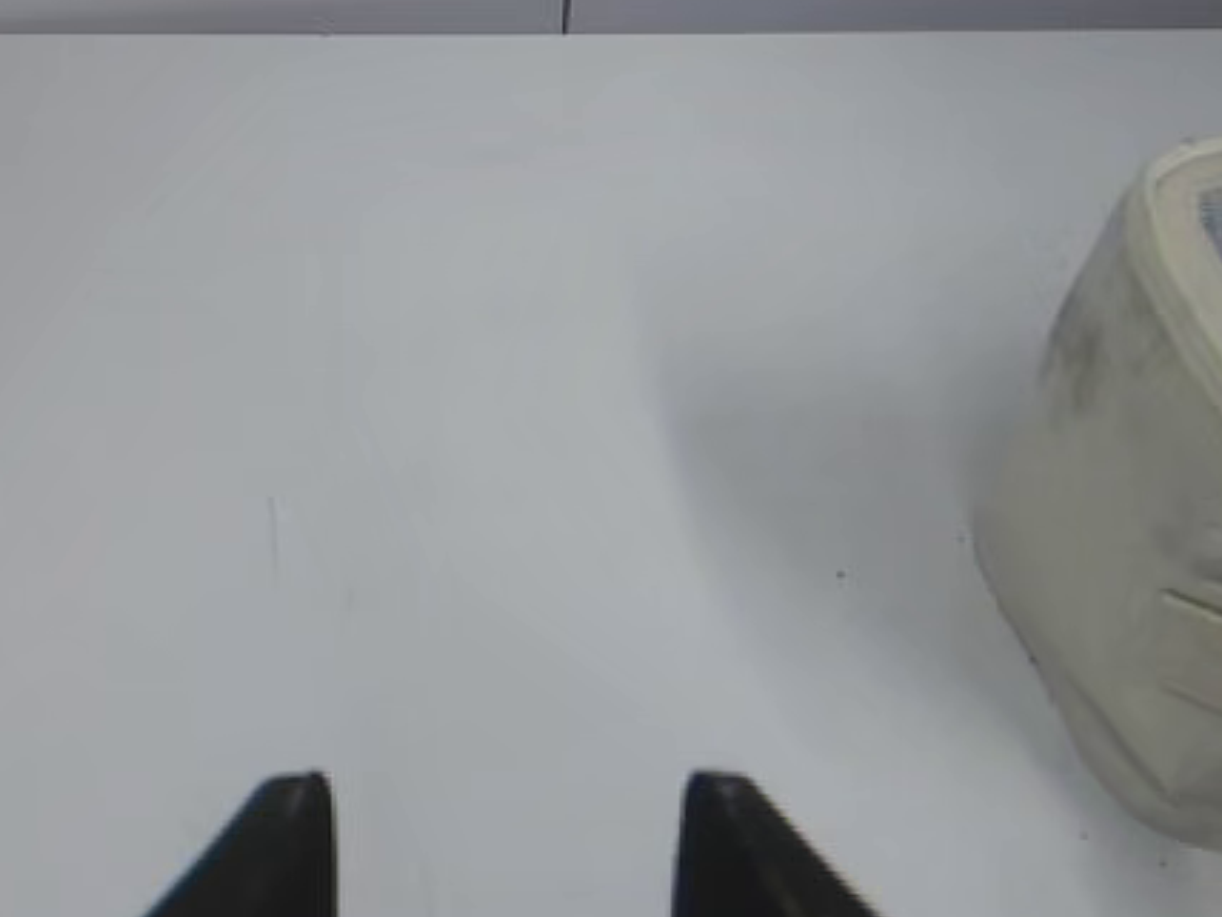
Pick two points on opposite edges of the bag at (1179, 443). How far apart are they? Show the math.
Physical size ≈ 18.8 cm
Endpoints: (1179, 152), (1179, 835)
Size in pixels = 835 − 152 = 683 px
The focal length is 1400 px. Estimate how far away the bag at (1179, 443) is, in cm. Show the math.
Distance from the camera = focal length × physical size / size in pixels = 1400 × 18.8 / 683 = 38.5 cm
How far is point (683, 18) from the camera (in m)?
0.743
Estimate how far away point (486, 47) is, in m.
0.695
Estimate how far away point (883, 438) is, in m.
0.512
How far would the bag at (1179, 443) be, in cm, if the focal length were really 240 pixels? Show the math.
Distance from the camera = focal length × physical size / size in pixels = 240 × 18.8 / 683 = 6.6 cm
